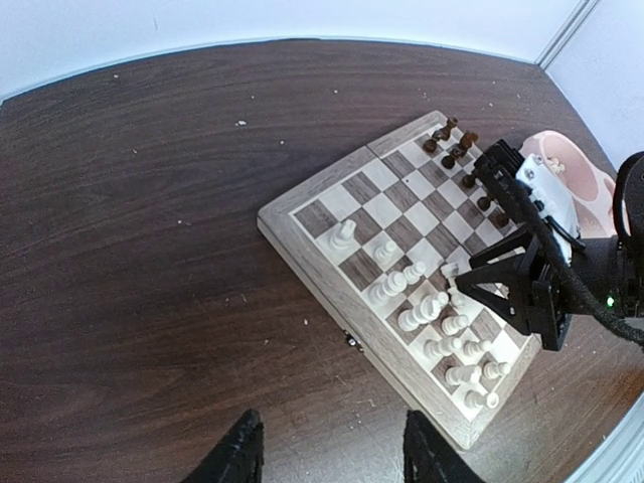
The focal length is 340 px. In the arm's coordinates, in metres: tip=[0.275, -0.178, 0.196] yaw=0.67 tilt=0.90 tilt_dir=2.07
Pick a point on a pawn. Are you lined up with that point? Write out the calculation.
Pawn: pixel (475, 399)
Spot straight below the gripper: (287, 412)
Offset right in the picture: about 0.159 m
Offset up in the picture: about 0.006 m
Picture right, in the arm's axes = (cos(yaw), sin(yaw)) = (cos(0.67), sin(0.67)) = (0.784, 0.621)
Picture up, in the arm's axes = (-sin(yaw), cos(yaw)) = (-0.621, 0.784)
Move = offset right * picture right + offset up * picture up = 0.159 * (0.784, 0.621) + 0.006 * (-0.621, 0.784) = (0.121, 0.103) m
New position = tip + move = (0.275, -0.178) + (0.121, 0.103) = (0.396, -0.075) m
Length of the move = sqrt(0.121^2 + 0.103^2) = 0.159 m
Lined up (within 0.02 m)? 0.159 >= 0.02, so no
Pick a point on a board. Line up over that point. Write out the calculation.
Board: pixel (389, 186)
Spot straight below the gripper: (287, 412)
Offset right in the picture: about 0.090 m
Offset up in the picture: about 0.216 m
Picture right, in the arm's axes = (cos(yaw), sin(yaw)) = (cos(0.67), sin(0.67)) = (0.784, 0.621)
Picture up, in the arm's axes = (-sin(yaw), cos(yaw)) = (-0.621, 0.784)
Move = offset right * picture right + offset up * picture up = 0.090 * (0.784, 0.621) + 0.216 * (-0.621, 0.784) = (-0.064, 0.225) m
New position = tip + move = (0.275, -0.178) + (-0.064, 0.225) = (0.211, 0.047) m
Length of the move = sqrt((-0.064)^2 + 0.225^2) = 0.234 m
Lined up already (within 0.02 m)? 0.234 >= 0.02, so no
